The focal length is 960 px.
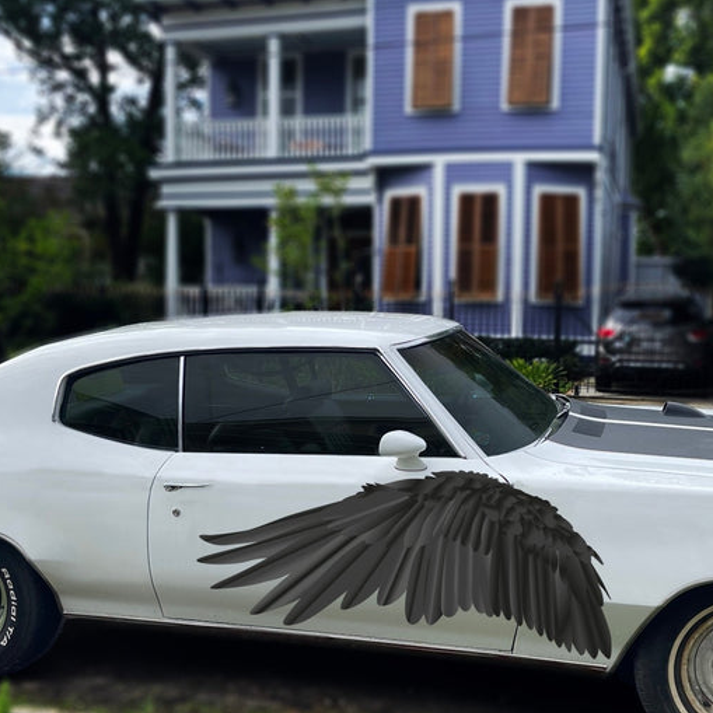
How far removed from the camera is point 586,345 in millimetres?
6257

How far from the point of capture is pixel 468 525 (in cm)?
359

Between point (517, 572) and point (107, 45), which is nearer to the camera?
point (517, 572)

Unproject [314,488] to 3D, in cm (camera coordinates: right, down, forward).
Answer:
(-16, 51, 371)

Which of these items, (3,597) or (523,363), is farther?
(523,363)

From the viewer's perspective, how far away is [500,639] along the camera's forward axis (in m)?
3.58

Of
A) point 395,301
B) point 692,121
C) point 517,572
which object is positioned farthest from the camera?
point 692,121

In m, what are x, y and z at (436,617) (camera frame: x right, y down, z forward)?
(0.30, 0.97, 3.61)

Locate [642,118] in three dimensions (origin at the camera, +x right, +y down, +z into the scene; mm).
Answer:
(10191, -8496, 34445)

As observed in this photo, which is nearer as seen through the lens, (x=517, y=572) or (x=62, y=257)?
(x=517, y=572)

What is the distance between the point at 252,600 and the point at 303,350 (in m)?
1.01

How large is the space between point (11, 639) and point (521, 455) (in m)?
2.24

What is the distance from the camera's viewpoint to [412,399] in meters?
3.77

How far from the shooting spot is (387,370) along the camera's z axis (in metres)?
3.83

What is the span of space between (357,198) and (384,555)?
1603cm

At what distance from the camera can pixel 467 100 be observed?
59.4 feet

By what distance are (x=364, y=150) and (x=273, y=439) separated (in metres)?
15.8

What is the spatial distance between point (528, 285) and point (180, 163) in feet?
26.0

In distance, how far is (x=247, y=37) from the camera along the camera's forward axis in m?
20.1

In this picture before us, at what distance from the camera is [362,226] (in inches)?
861

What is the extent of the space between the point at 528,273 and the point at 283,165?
551cm

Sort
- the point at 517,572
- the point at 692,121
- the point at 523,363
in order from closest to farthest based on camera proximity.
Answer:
1. the point at 517,572
2. the point at 523,363
3. the point at 692,121

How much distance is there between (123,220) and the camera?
33956 millimetres
